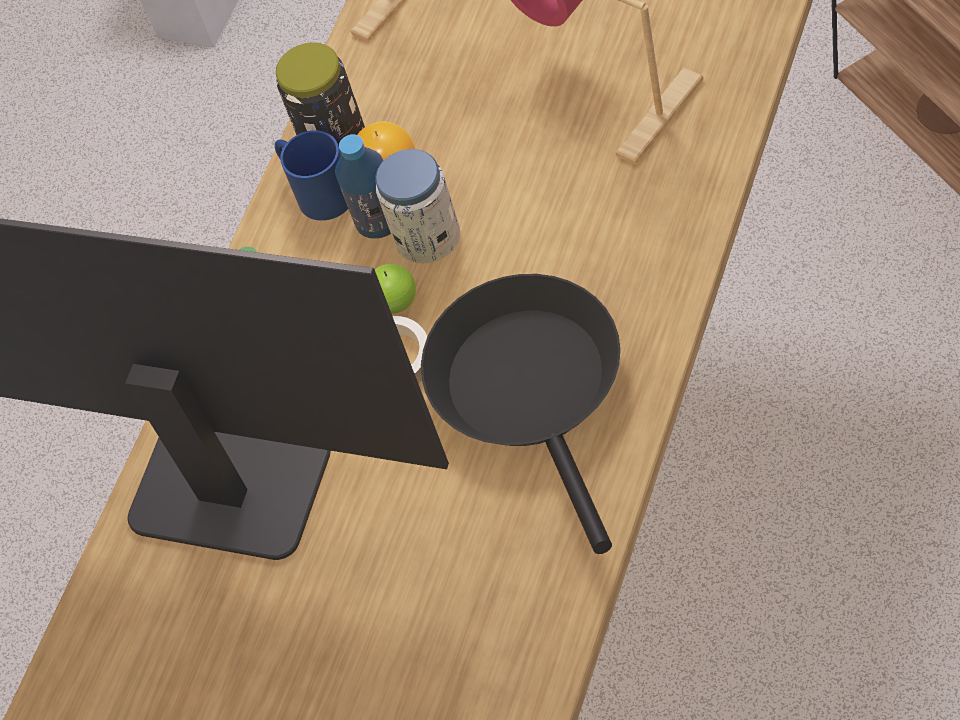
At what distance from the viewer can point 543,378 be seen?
230.3 centimetres

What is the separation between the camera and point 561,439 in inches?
86.94

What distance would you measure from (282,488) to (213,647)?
0.681 feet

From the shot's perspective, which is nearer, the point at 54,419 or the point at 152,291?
the point at 152,291

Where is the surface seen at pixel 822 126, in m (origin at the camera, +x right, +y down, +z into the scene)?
(0.592, -0.403, 3.316)

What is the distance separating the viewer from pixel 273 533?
88.47 inches

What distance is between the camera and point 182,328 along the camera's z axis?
1.98 meters

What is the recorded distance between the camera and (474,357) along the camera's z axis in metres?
2.34

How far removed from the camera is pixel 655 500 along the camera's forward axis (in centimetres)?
298.7

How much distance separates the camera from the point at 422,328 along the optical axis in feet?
7.70

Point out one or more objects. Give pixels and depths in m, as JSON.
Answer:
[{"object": "jar", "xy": [417, 206], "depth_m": 2.329}, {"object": "monitor", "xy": [213, 372], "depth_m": 2.045}]

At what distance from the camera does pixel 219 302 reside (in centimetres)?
190.7

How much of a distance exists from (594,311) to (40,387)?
25.85 inches

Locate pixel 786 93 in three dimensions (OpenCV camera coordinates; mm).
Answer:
(538, -468, 3368)

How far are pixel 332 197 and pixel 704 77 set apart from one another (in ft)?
1.68

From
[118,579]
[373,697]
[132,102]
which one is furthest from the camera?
[132,102]

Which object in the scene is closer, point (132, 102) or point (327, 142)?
point (327, 142)

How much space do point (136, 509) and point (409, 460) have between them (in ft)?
1.29
